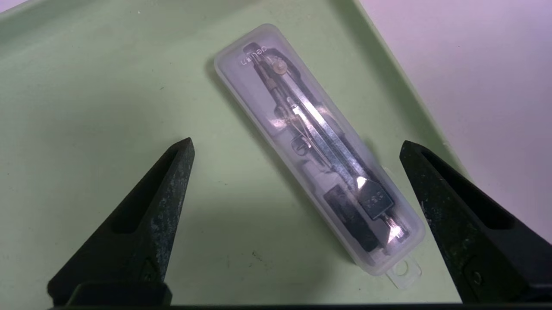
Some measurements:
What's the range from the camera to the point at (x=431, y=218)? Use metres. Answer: 0.100 m, roughly.
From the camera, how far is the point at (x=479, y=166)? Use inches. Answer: That's 5.9 in.
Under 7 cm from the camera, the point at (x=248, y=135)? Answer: no
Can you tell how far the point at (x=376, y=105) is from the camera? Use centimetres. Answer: Somewhere near 14.6 cm.
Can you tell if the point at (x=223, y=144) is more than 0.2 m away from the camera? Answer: no
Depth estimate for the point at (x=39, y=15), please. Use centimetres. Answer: Somewhere near 13.0 cm.
